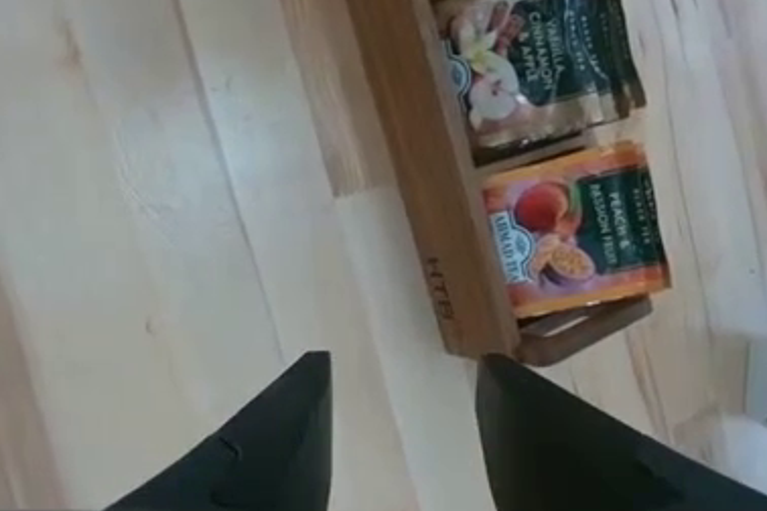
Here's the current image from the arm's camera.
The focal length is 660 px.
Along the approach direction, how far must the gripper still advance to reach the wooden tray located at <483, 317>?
16.5 cm

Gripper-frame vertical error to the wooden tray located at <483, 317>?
6.8 cm down

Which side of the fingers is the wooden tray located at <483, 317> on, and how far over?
5.0 cm right

